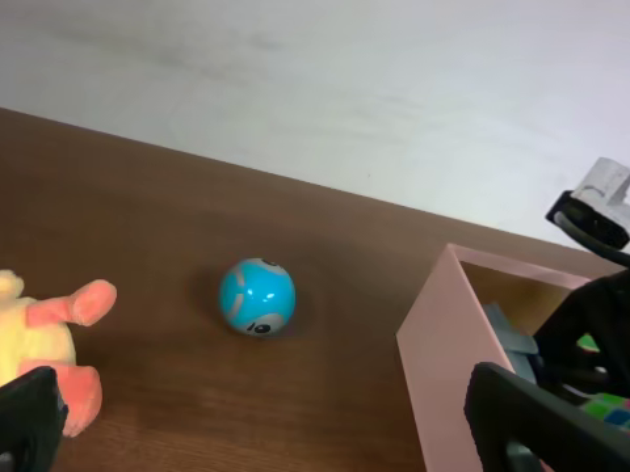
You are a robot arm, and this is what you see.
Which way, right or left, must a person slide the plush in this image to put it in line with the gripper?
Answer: Right
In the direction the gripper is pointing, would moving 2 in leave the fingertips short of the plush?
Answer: Yes
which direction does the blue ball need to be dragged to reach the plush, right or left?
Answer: Left
